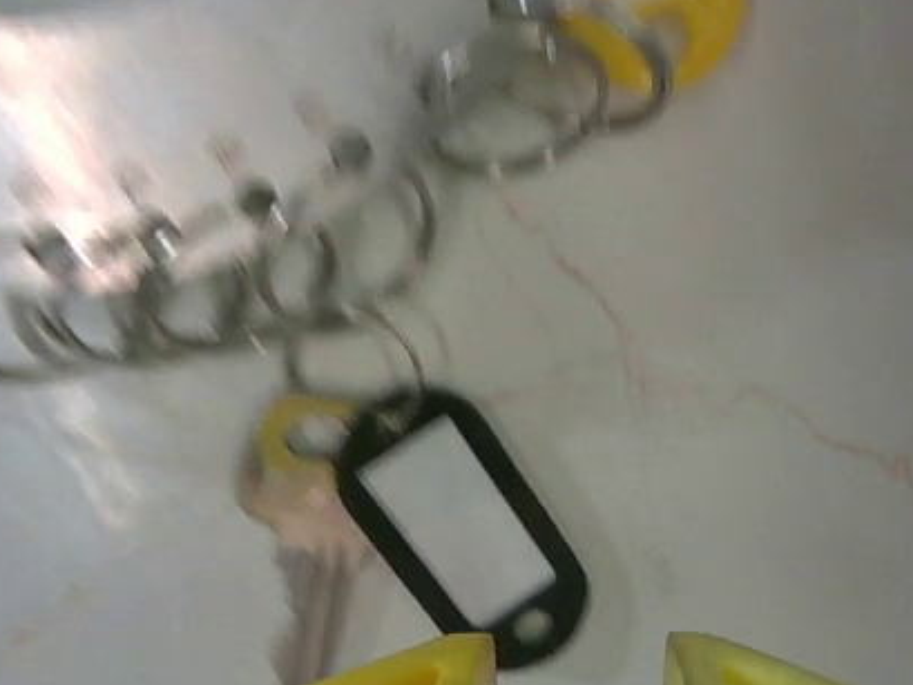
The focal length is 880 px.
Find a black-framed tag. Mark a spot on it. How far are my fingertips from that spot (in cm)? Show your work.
Where the fingertips would meet: pixel (581, 677), depth ≈ 9.4 cm
Black-framed tag: pixel (465, 532), depth ≈ 12.5 cm
Ahead = object depth − fingertip depth = 12.5 − 9.4 = 3.1 cm
Right of the fingertips ≈ -1.6 cm
Down from the fingertips ≈ -1.0 cm
Straight-line distance = √(ahead² + right² + down²) = √(3.1² + (-1.6)² + (-1.0)²) = 3.6 cm
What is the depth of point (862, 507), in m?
0.135
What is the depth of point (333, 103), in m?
0.104
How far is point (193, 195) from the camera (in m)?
0.104
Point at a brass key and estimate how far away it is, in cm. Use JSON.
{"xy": [309, 532], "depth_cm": 12.1}
